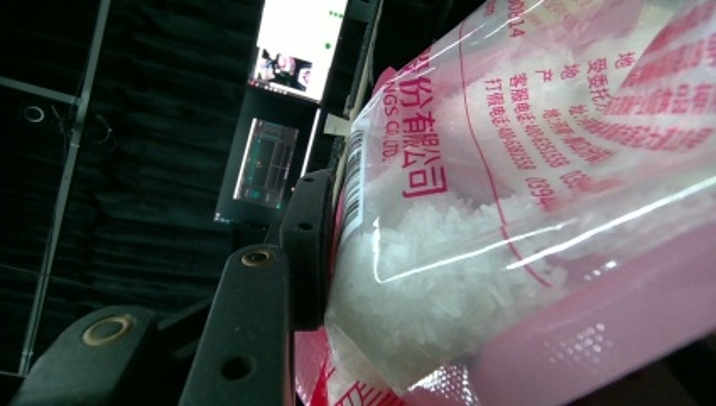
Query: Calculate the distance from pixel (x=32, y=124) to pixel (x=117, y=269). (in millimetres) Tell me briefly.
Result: A string stretched from pixel (x=32, y=124) to pixel (x=117, y=269) would measure 867 millimetres.
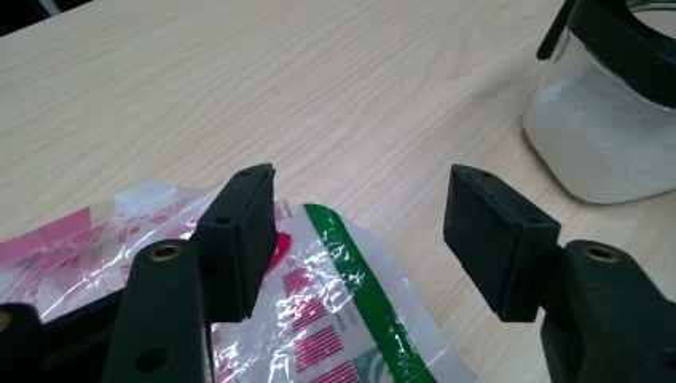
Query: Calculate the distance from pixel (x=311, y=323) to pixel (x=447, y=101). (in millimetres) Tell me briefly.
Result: A string stretched from pixel (x=311, y=323) to pixel (x=447, y=101) would measure 174 millimetres.
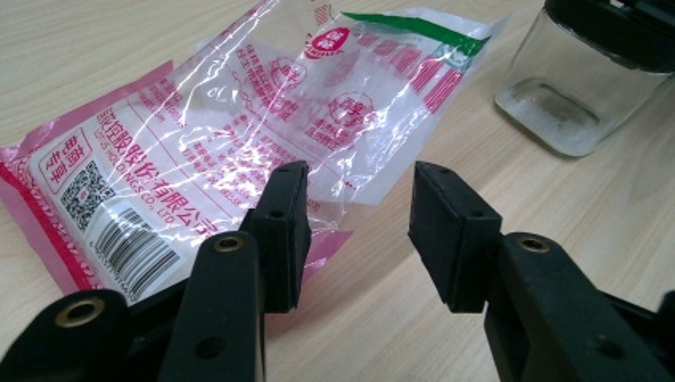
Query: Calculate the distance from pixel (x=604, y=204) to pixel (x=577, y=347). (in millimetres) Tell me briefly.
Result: A string stretched from pixel (x=604, y=204) to pixel (x=577, y=347) would measure 196 millimetres.
